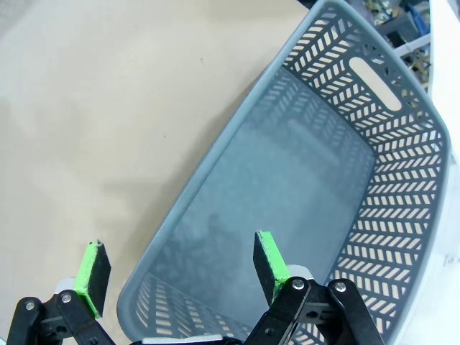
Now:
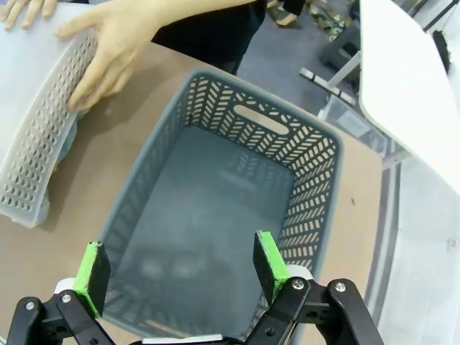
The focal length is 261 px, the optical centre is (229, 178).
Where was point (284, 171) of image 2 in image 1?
[367, 150]
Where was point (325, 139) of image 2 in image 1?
[434, 131]
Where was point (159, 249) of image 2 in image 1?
[215, 220]
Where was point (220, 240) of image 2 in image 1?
[292, 220]
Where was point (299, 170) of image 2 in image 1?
[385, 155]
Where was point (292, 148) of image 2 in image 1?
[391, 128]
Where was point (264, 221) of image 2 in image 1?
[341, 206]
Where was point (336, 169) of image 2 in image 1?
[445, 170]
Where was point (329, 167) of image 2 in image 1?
[433, 165]
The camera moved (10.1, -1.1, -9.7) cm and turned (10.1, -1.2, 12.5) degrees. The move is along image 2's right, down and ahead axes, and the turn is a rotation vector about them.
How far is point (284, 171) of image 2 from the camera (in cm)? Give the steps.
Match in image 1: (367, 150)
Lens distortion: too large to triangulate
Estimated depth ≈ 42.3 cm
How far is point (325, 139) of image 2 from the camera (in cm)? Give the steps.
Match in image 1: (434, 131)
Lens distortion: too large to triangulate
Estimated depth ≈ 33.6 cm
